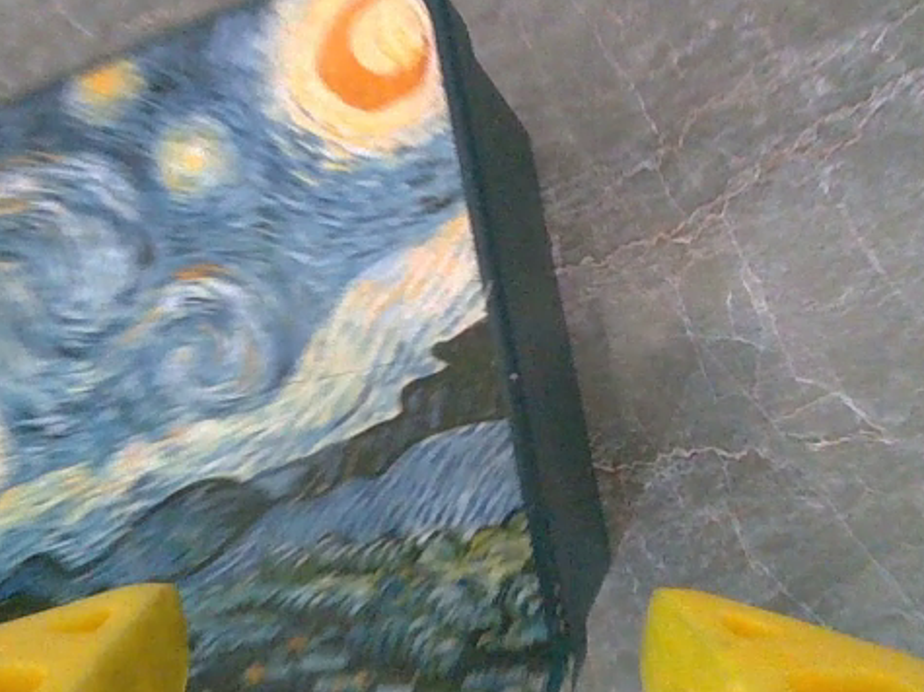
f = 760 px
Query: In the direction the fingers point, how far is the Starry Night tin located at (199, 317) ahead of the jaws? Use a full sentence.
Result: The axial distance from the jaws to the Starry Night tin located at (199, 317) is 5.2cm.
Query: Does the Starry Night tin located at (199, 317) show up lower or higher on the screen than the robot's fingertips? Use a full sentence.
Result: The Starry Night tin located at (199, 317) is higher in the camera image.
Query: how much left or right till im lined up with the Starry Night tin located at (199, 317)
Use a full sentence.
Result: The side-to-side move that centers the gripper on the Starry Night tin located at (199, 317) is 3.8cm to the left.
